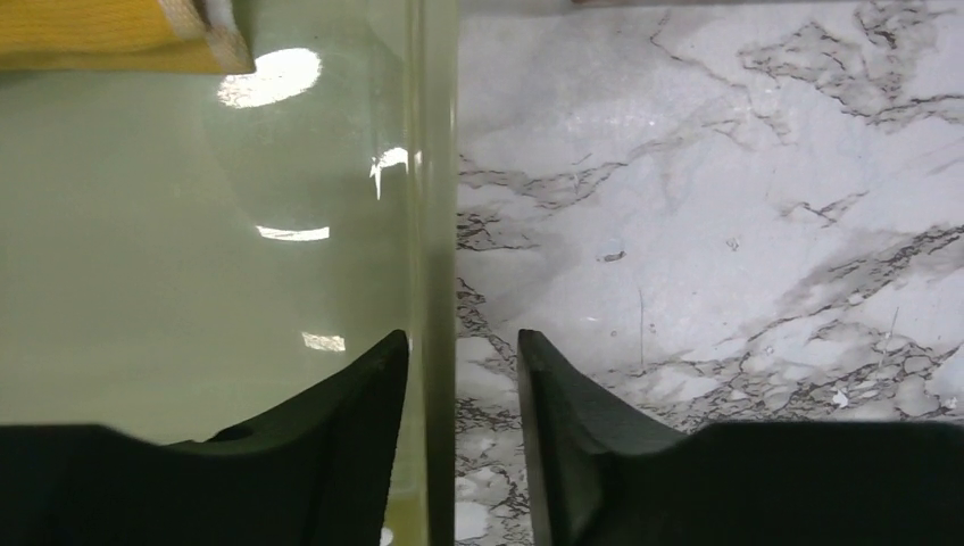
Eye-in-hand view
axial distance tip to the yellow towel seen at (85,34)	3.7cm.
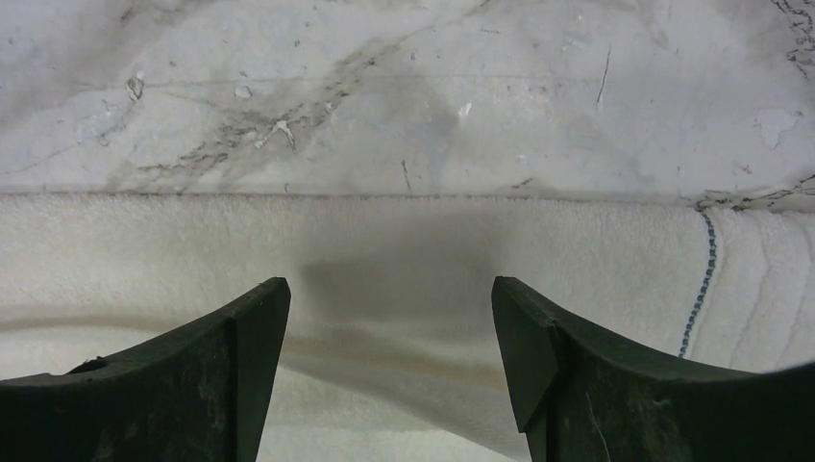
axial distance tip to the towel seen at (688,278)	1.2cm.
